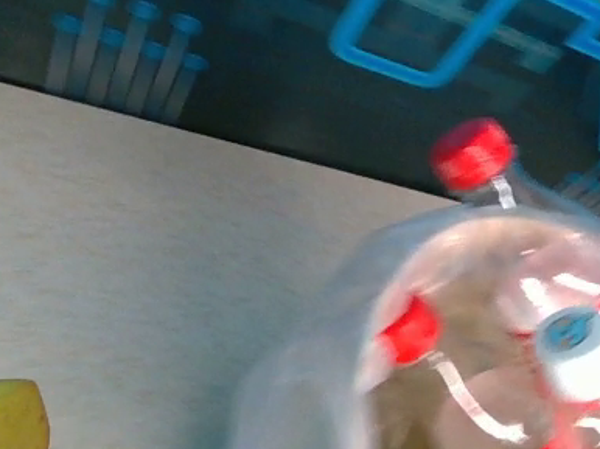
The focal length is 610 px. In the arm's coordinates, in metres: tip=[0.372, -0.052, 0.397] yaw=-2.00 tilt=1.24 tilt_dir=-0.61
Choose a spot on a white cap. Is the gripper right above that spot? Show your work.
White cap: pixel (585, 351)
Going straight down, the gripper lands: below the image
Offset right in the image ≈ 0.121 m
Offset up in the image ≈ 0.063 m
Image right, in the arm's axes = (cos(yaw), sin(yaw)) = (cos(-2.00), sin(-2.00)) = (-0.416, -0.909)
Image up, in the arm's axes = (-sin(yaw), cos(yaw)) = (0.909, -0.416)
Move = offset right × image right + offset up × image up = 0.121 × (-0.416, -0.909) + 0.063 × (0.909, -0.416) = (0.007, -0.136) m
Target = tip + move = (0.372, -0.052) + (0.007, -0.136) = (0.379, -0.188) m
Distance to move = √(0.007² + (-0.136)²) = 0.136 m
Lined up (within 0.02 m)? 0.136 ≥ 0.02, so no
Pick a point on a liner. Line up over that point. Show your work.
Liner: pixel (283, 438)
Going straight down, the gripper lands: below the image
Offset right in the image ≈ 0.038 m
Offset up in the image ≈ 0.039 m
Image right, in the arm's axes = (cos(yaw), sin(yaw)) = (cos(-2.00), sin(-2.00)) = (-0.416, -0.909)
Image up, in the arm's axes = (-sin(yaw), cos(yaw)) = (0.909, -0.416)
Move = offset right × image right + offset up × image up = 0.038 × (-0.416, -0.909) + 0.039 × (0.909, -0.416) = (0.020, -0.051) m
Target = tip + move = (0.372, -0.052) + (0.020, -0.051) = (0.392, -0.103) m
Distance to move = √(0.020² + (-0.051)²) = 0.055 m
Already lined up (within 0.02 m)? 0.055 ≥ 0.02, so no
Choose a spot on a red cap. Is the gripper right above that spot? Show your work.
Red cap: pixel (473, 153)
Going straight down, the gripper lands: below the image
Offset right in the image ≈ 0.081 m
Offset up in the image ≈ 0.138 m
Image right, in the arm's axes = (cos(yaw), sin(yaw)) = (cos(-2.00), sin(-2.00)) = (-0.416, -0.909)
Image up, in the arm's axes = (-sin(yaw), cos(yaw)) = (0.909, -0.416)
Move = offset right × image right + offset up × image up = 0.081 × (-0.416, -0.909) + 0.138 × (0.909, -0.416) = (0.092, -0.131) m
Target = tip + move = (0.372, -0.052) + (0.092, -0.131) = (0.464, -0.183) m
Distance to move = √(0.092² + (-0.131)²) = 0.160 m
Lined up (within 0.02 m)? 0.160 ≥ 0.02, so no
